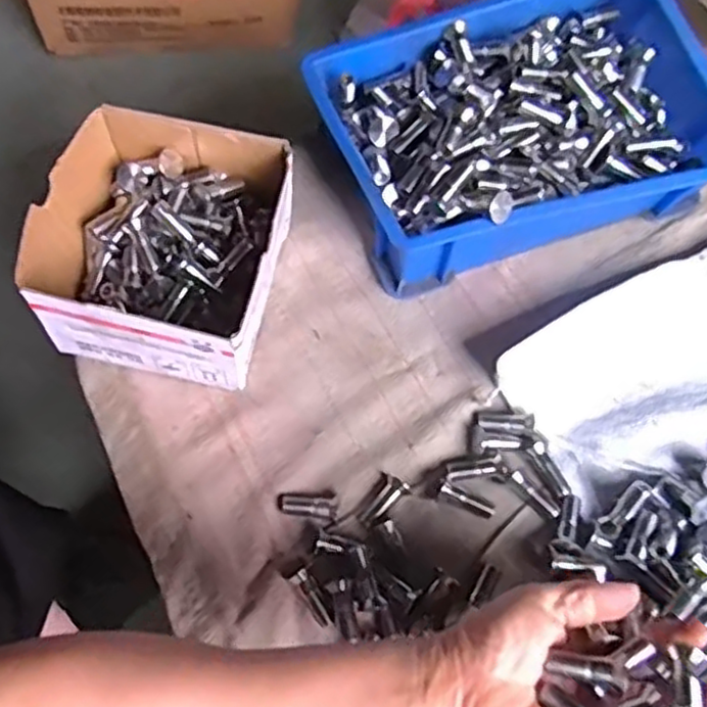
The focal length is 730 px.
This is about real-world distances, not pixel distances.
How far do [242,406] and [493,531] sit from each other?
0.576 ft

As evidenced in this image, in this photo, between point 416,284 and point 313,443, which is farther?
point 416,284

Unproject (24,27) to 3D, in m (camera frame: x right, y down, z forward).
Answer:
(-0.472, -0.467, 1.015)

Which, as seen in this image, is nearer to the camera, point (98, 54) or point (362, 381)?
point (362, 381)

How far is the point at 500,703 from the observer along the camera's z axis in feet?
1.04

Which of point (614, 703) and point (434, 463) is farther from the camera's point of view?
point (434, 463)

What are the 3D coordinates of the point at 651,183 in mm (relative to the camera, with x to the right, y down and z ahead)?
(192, -110, 479)

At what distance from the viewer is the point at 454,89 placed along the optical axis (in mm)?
494

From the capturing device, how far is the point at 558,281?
52.8cm

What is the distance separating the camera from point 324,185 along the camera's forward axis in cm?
54.9

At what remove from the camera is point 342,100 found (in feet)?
1.69

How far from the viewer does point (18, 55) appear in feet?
3.29

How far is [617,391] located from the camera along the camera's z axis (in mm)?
495

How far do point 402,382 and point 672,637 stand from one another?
0.21 m

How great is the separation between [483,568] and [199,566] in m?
0.17

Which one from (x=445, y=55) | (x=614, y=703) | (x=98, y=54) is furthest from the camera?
(x=98, y=54)

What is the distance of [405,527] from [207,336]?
0.16m

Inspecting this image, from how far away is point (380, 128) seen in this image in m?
0.49

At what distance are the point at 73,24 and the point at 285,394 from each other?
2.463 feet

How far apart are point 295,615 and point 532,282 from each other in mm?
280

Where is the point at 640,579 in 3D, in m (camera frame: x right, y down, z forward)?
(0.161, 0.128, 0.419)

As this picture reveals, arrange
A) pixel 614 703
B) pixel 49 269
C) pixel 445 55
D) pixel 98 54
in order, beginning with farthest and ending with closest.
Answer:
pixel 98 54, pixel 445 55, pixel 49 269, pixel 614 703

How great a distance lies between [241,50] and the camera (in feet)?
3.35
